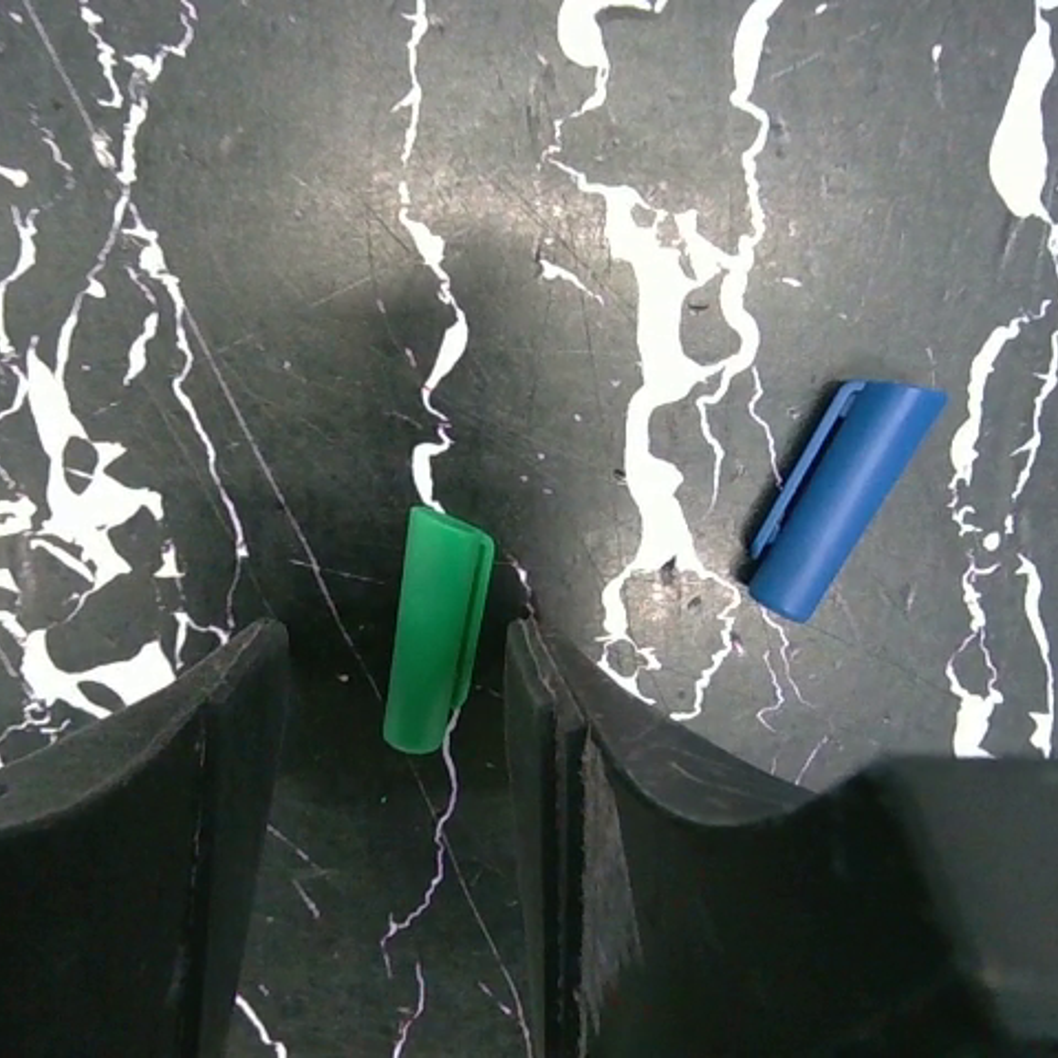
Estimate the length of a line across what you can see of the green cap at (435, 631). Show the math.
Actual size ~ 1.5 cm
Edges: (396, 627), (479, 637)
Size in pixels = sqrt((479 - 396)**2 + (637 - 627)**2) = 84 px
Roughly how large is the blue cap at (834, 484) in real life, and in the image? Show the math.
Actual size ~ 4.0 cm
Edges: (758, 603), (899, 384)
Size in pixels = sqrt((899 - 758)**2 + (603 - 384)**2) = 260 px
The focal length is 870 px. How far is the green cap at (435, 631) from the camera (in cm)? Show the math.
Distance from the camera = focal length * actual size / size in pixels = 870 * 1.5 / 84 = 15.5 cm
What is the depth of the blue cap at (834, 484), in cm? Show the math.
Distance from the camera = focal length * actual size / size in pixels = 870 * 4.0 / 260 = 13.4 cm
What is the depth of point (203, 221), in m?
0.14
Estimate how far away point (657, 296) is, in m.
0.14
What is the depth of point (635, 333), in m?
0.14
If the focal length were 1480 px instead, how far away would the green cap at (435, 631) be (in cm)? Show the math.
Distance from the camera = focal length * actual size / size in pixels = 1480 * 1.5 / 84 = 26.4 cm
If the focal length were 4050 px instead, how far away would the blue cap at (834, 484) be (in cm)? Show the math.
Distance from the camera = focal length * actual size / size in pixels = 4050 * 4.0 / 260 = 62.3 cm
